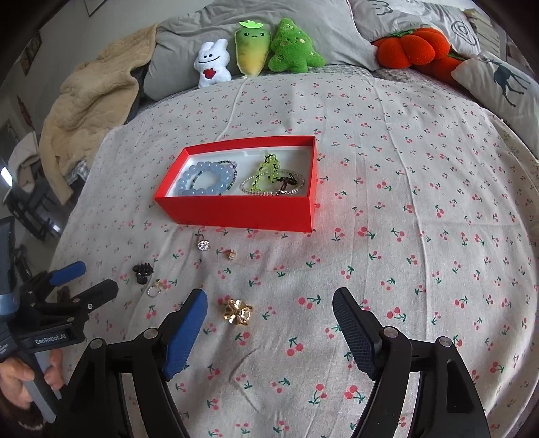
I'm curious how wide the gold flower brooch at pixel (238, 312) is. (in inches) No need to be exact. Roughly 1 in
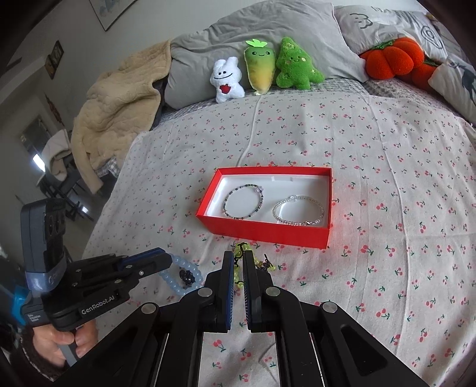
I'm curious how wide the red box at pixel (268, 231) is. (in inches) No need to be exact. Roughly 4 in
